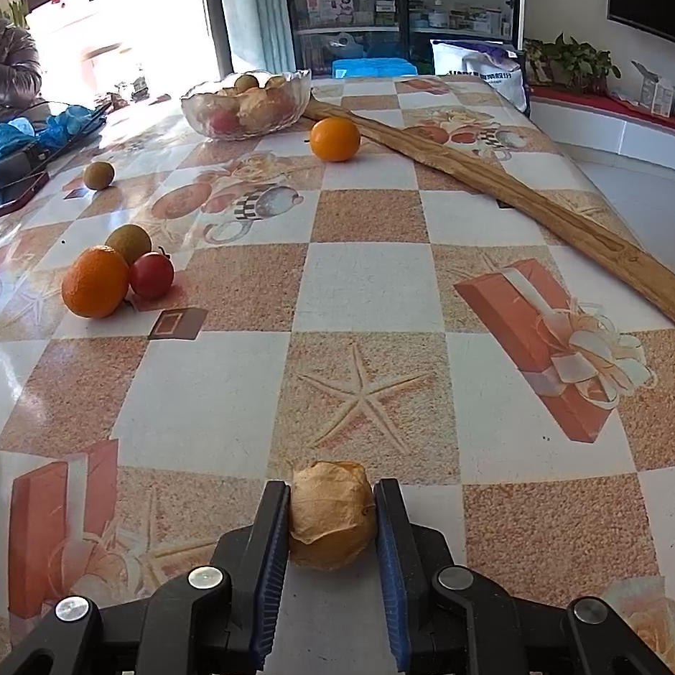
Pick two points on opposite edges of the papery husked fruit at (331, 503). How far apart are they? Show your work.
Physical size ≈ 2.6 cm
Opposite edges: (331, 461), (331, 568)
Size in the image = 568 - 461 = 107 px
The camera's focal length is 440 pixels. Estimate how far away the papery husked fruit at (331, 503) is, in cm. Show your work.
Depth = focal length · physical size / size in the image = 440 · 2.6 / 107 = 10.7 cm
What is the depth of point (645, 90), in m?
1.377
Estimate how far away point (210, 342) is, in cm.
17.8
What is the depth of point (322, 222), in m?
0.235
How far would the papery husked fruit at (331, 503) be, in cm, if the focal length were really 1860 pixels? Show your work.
Depth = focal length · physical size / size in the image = 1860 · 2.6 / 107 = 45.2 cm
